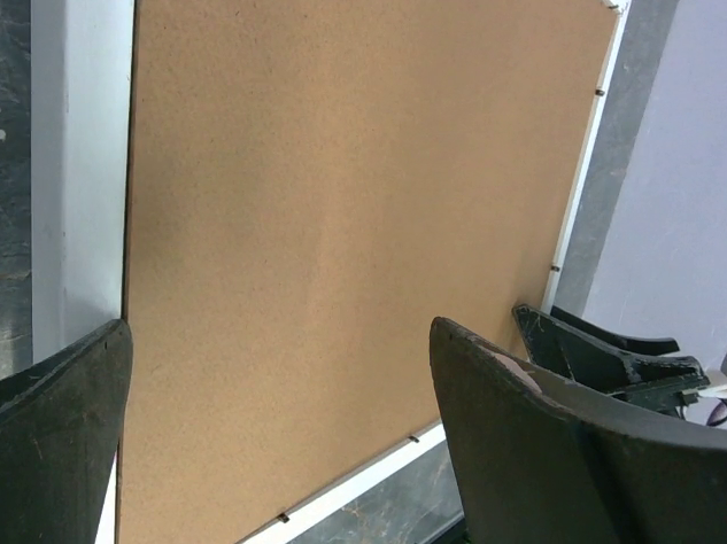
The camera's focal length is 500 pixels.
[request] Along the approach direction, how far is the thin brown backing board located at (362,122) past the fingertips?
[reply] 0.106 m.
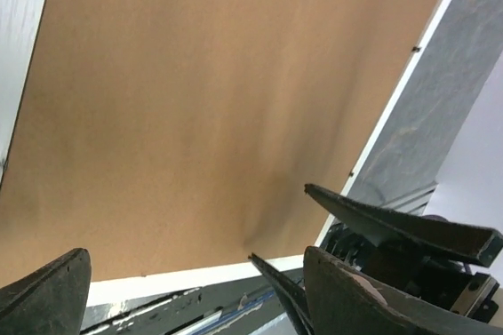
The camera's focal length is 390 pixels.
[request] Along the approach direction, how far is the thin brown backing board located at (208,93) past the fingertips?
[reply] 0.087 m.
